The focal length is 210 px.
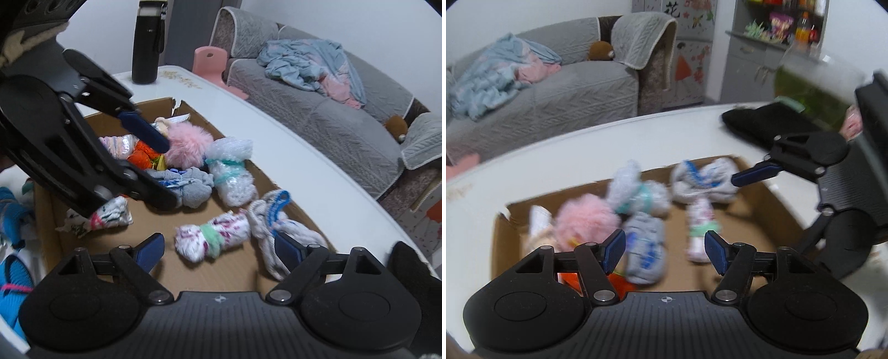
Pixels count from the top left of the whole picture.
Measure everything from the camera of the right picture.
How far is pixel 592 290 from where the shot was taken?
0.209ft

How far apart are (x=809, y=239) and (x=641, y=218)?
16.0cm

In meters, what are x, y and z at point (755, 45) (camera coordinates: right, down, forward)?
(0.589, -0.947, 1.047)

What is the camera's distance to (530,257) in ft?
0.26

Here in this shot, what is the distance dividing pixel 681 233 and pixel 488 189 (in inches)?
13.22

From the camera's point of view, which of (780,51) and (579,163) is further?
(780,51)

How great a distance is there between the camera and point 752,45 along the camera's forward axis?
1065 millimetres

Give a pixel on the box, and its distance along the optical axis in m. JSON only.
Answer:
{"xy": [758, 235], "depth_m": 0.246}

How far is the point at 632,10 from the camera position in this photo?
122.2 cm

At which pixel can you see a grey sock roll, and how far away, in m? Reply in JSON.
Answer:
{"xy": [646, 248], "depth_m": 0.187}

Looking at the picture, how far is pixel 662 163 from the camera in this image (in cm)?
34.2

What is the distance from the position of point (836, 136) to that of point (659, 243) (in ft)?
0.66

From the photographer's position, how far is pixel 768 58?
3.342 ft

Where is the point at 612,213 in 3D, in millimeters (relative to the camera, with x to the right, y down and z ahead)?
(-56, 25, 207)

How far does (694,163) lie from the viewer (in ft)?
0.89

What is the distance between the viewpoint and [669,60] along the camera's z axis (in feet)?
3.55

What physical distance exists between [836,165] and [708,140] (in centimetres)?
29.0

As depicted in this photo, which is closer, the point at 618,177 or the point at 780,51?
the point at 618,177

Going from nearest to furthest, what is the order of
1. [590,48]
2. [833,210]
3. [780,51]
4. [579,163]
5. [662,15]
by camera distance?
[833,210] → [579,163] → [662,15] → [780,51] → [590,48]
